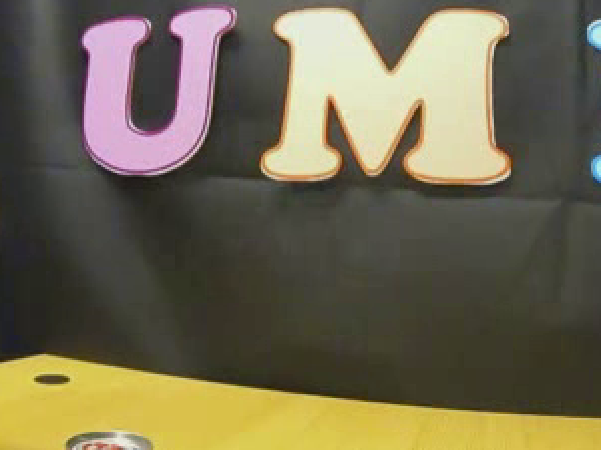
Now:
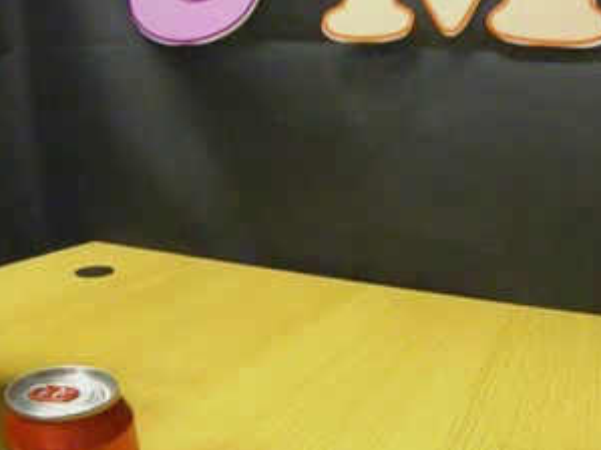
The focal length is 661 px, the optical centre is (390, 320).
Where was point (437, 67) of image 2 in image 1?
[360, 203]
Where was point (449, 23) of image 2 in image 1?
[371, 163]
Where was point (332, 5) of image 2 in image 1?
[270, 145]
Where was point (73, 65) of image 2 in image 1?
[28, 185]
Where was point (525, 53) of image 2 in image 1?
[436, 190]
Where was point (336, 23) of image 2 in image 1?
[273, 162]
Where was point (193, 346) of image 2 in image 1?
[157, 441]
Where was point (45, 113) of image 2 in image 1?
out of view
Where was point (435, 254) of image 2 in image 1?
[357, 365]
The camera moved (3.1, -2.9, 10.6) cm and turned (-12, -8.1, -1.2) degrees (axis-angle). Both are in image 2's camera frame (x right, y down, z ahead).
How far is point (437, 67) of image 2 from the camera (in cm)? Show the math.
Same point in image 1: (360, 203)
Lens distortion: too large to triangulate
Depth by eye: about 71.8 cm
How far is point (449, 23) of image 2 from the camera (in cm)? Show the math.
Same point in image 1: (371, 163)
Lens distortion: too large to triangulate
Depth by eye: about 69.6 cm
